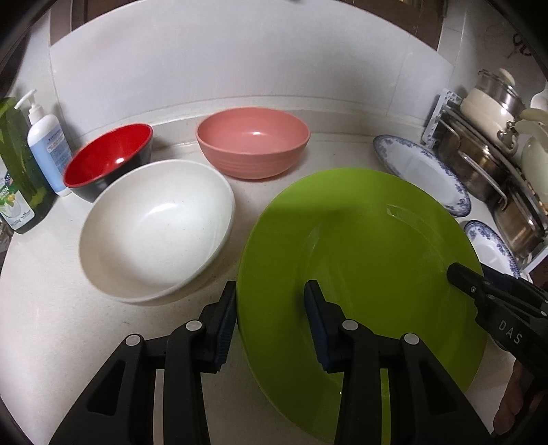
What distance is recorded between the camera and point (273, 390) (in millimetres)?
78

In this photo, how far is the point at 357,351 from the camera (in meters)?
0.06

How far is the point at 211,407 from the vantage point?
3.90 inches

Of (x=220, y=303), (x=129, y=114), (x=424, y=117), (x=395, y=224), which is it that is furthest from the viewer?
(x=424, y=117)

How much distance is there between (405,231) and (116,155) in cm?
33.9

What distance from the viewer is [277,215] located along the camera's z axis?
0.14 meters

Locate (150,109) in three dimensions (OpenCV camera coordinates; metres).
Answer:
(-0.174, -0.176, 0.227)

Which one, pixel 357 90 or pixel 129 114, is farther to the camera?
pixel 357 90

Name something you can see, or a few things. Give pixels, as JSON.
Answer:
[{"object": "bottles", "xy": [47, 150]}]

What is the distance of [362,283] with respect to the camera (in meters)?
0.14

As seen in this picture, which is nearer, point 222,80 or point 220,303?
point 220,303

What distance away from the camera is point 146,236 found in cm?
17.1

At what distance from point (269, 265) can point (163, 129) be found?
261 mm

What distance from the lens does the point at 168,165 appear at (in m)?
0.16

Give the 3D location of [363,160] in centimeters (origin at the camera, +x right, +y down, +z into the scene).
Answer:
(14.1, -10.9, 28.6)

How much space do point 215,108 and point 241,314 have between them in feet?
0.91

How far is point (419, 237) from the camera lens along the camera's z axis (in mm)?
160

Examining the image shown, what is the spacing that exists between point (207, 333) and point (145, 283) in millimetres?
108
